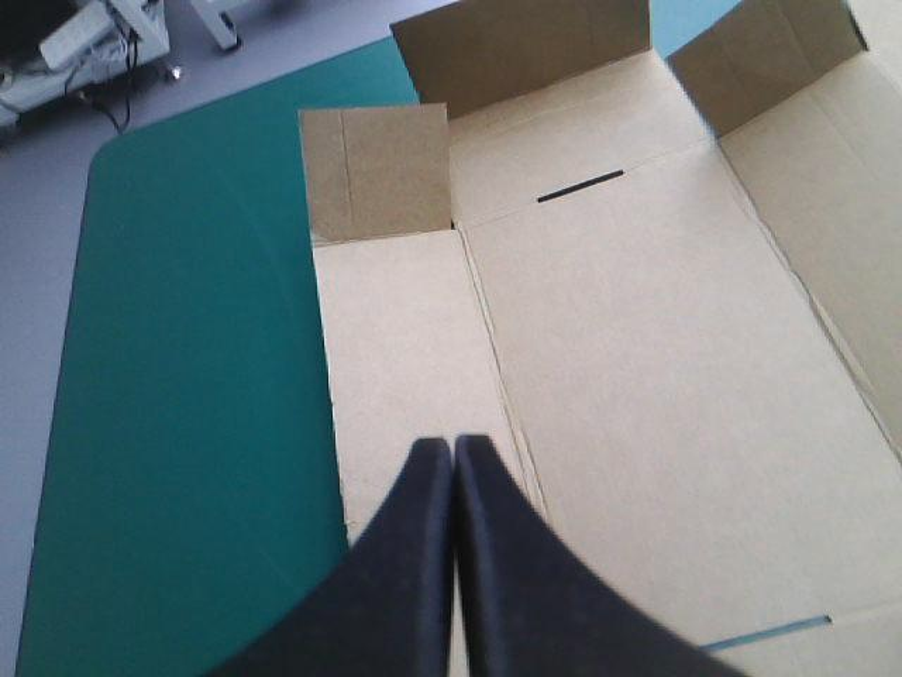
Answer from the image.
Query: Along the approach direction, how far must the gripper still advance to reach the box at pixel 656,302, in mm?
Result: 286 mm
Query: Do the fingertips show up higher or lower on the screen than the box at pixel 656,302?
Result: lower
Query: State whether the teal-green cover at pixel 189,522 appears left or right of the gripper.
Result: left
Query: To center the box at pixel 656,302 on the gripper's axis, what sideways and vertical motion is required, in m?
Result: 0.126 m to the right; 0.074 m down
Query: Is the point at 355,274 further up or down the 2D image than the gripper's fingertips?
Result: up
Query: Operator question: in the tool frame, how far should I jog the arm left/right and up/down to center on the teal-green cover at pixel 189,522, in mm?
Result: 155 mm to the left; 204 mm down
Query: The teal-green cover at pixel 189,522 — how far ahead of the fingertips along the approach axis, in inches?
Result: 9.9 in
